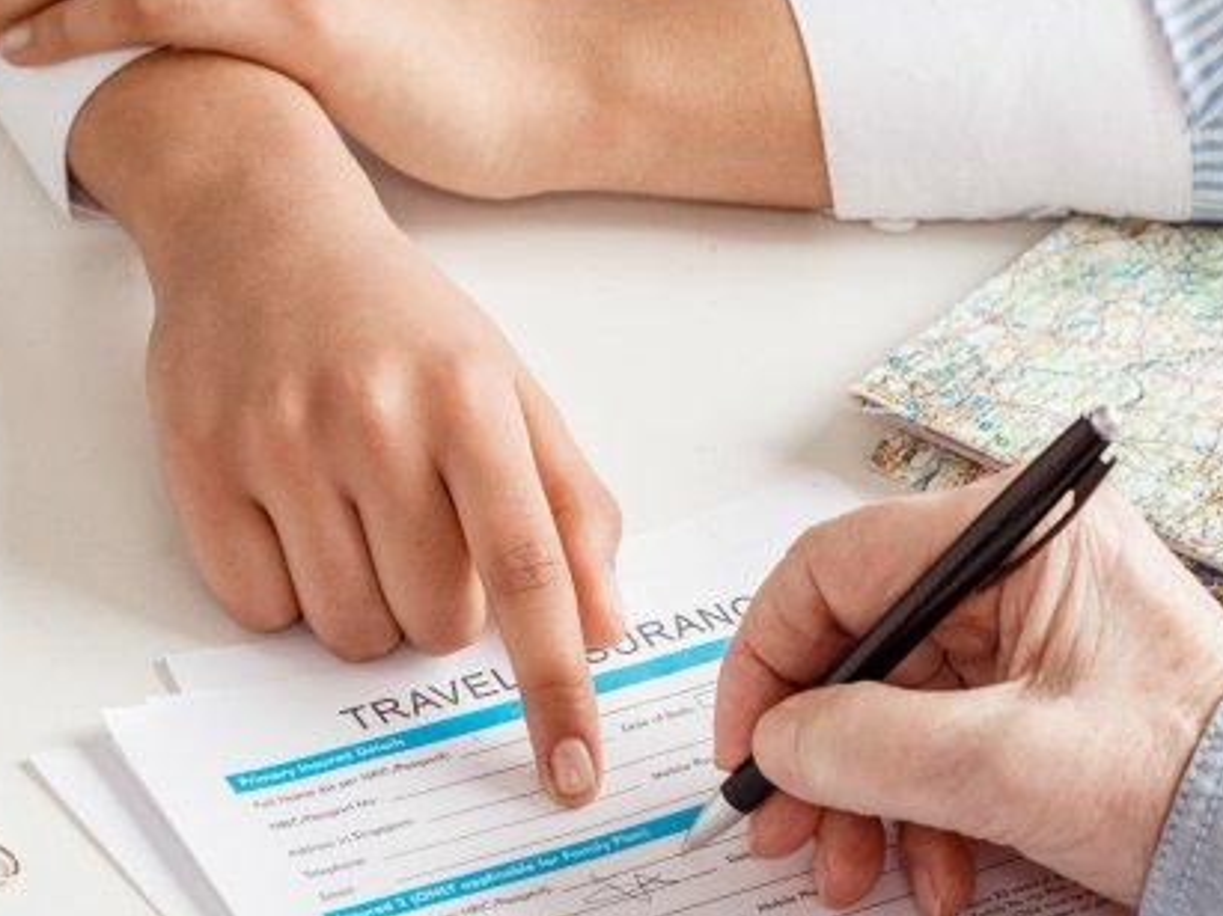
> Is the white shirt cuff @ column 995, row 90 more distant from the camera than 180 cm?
no
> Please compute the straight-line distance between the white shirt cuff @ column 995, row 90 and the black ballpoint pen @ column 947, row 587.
19.4 cm
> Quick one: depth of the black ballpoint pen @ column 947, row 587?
82.1 cm
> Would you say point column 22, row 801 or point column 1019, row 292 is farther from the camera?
point column 1019, row 292
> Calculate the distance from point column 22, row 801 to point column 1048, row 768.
20.7 cm
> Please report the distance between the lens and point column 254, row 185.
91.3 cm
